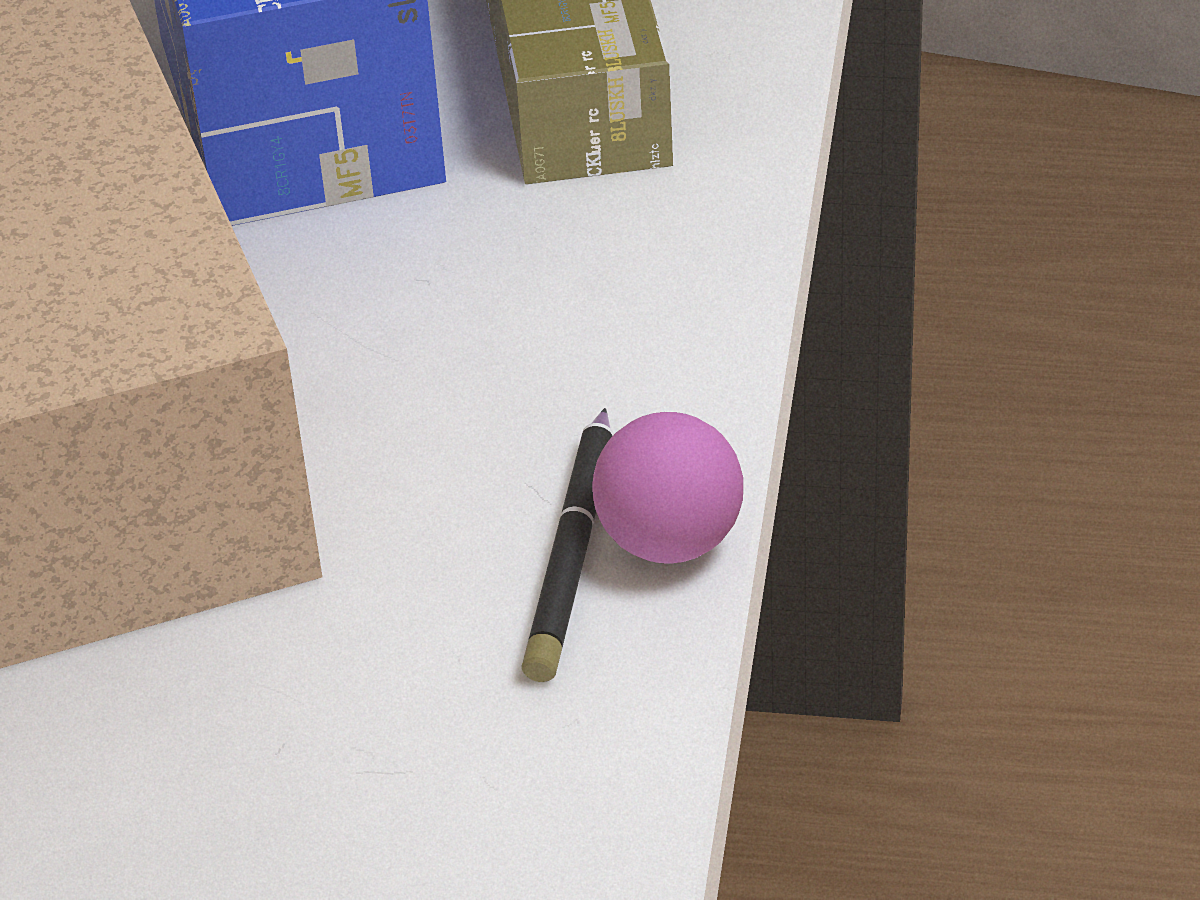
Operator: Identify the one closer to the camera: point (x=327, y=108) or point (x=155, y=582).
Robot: Point (x=155, y=582), I think.
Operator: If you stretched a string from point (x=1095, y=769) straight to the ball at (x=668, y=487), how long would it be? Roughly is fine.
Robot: 37 inches
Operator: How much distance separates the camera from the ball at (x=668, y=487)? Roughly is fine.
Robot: It's roughly 29 inches from the lens.
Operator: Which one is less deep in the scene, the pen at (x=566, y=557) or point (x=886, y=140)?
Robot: The pen at (x=566, y=557) is nearer the lens.
